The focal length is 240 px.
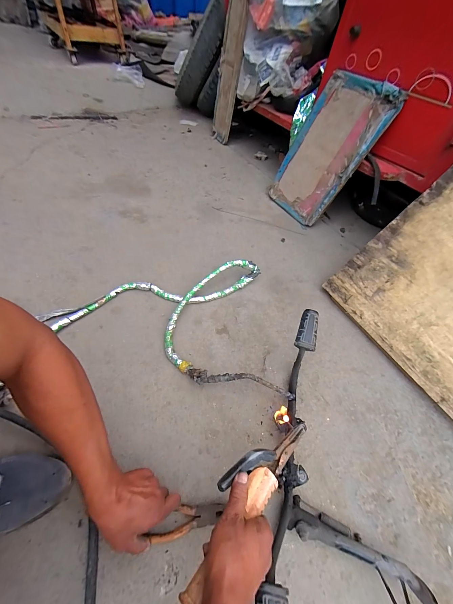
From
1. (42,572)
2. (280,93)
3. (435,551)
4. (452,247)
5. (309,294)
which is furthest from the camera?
(280,93)

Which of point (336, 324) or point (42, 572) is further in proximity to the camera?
point (336, 324)

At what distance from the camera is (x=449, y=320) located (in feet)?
1.874

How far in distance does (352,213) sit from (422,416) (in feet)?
2.613

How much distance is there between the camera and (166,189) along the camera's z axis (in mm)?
1034

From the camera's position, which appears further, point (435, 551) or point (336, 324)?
point (336, 324)

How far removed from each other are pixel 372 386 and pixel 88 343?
0.715m

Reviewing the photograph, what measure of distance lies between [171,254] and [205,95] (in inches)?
48.17

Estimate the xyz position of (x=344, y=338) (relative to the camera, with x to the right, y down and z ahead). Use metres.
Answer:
(0.334, 0.104, 0.680)

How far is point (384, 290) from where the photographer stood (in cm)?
65.7

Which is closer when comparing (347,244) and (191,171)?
(347,244)

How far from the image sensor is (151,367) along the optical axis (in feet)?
1.896

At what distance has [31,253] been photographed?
0.736 meters

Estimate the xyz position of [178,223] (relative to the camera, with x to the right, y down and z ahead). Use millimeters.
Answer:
(-179, -293, 896)

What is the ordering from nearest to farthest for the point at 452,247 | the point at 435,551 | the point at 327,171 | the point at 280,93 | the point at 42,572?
1. the point at 42,572
2. the point at 435,551
3. the point at 452,247
4. the point at 327,171
5. the point at 280,93

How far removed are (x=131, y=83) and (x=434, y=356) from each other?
2234 millimetres

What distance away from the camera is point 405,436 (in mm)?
542

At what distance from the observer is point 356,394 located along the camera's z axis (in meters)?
0.587

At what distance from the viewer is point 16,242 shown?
0.757 meters

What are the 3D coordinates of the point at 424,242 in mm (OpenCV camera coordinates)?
(502, -150, 608)

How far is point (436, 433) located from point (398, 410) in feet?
0.276

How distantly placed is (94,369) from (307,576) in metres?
0.554

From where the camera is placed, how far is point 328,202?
88.9 centimetres
